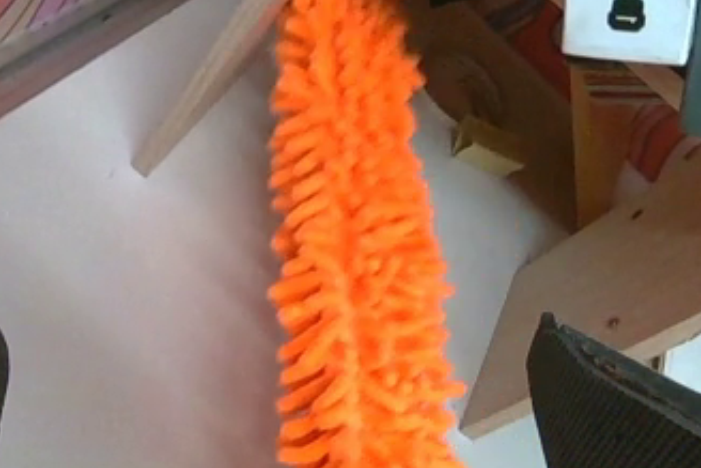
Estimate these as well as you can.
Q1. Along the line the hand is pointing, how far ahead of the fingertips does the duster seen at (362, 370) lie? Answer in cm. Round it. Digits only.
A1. 10

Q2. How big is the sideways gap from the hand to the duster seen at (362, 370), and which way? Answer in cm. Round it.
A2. right 4

